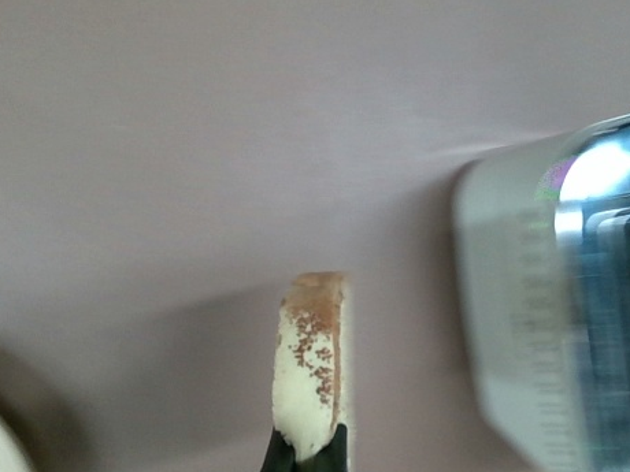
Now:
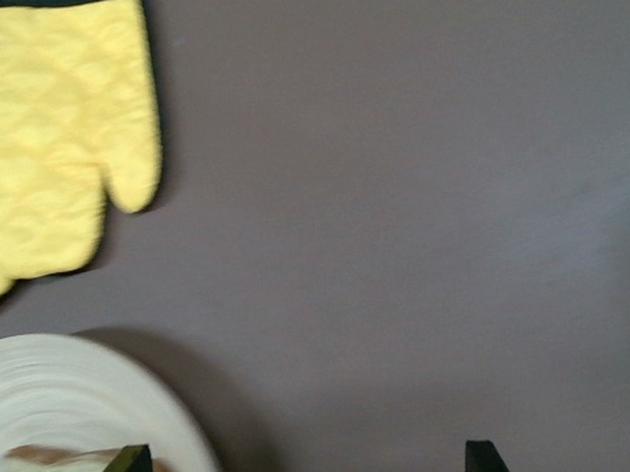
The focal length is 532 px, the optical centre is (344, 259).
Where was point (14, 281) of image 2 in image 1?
out of view
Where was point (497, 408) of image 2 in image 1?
[266, 374]
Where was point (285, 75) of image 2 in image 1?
[73, 72]
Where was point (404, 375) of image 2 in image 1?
[192, 352]
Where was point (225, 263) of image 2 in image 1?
[17, 256]
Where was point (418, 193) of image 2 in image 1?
[204, 200]
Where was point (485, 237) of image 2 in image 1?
[259, 240]
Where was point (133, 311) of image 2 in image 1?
out of view
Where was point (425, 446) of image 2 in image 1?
[209, 406]
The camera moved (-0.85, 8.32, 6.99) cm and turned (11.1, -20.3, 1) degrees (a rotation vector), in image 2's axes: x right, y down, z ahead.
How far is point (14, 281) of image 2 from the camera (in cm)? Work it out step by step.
Same point in image 1: out of view, so can't triangulate
Depth by eye ≈ 42.9 cm
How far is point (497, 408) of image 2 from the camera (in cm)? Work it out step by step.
Same point in image 1: (266, 374)
Lens distortion: small
With the camera's turn undone = (266, 374) rotated by (-11.1, 20.3, -1) degrees = (462, 491)
Parallax in y = 491 − 408 = 83 px
Pixels from centre = 491 − 259 = 232 px
Depth = (focal length × move down − pixels from centre × move ahead) / parallax = (532 × 8.32 − 232 × 6.99) / 83 = (4426.24 − 1621.68) / 83 = 2804.56 / 83 = 33.8 cm
